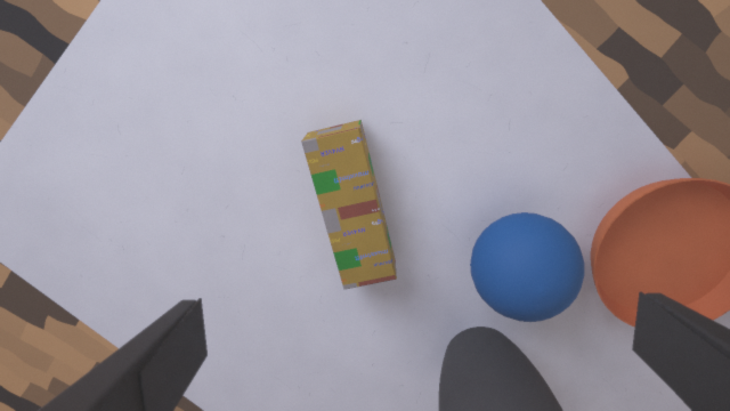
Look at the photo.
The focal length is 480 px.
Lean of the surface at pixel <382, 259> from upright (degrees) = 90
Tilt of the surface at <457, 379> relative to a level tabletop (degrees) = 85
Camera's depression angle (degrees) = 71
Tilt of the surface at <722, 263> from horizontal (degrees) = 0
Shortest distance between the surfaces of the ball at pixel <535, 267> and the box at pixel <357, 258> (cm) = 4.7
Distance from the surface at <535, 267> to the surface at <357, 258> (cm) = 10.6
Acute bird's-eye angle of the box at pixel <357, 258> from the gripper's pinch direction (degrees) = 78
